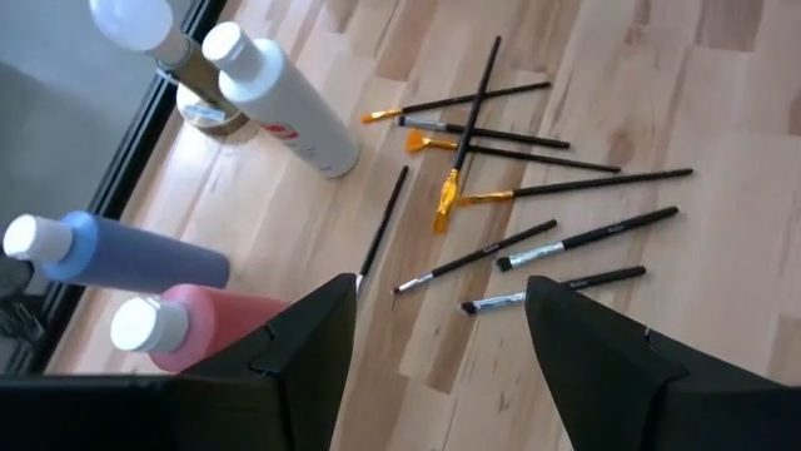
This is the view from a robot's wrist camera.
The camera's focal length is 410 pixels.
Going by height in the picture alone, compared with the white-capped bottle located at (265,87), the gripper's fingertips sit lower.
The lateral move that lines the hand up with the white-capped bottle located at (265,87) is 9.9 cm left.
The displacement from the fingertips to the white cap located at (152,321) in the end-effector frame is 13.5 cm left, 5.6 cm down and 7.5 cm forward.
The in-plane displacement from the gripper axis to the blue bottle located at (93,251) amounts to 21.6 cm left and 4.9 cm down.
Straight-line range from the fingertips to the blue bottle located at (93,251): 26.7 cm.
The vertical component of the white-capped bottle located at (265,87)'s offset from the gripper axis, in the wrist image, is 5.3 cm up.
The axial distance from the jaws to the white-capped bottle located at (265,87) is 17.8 cm.
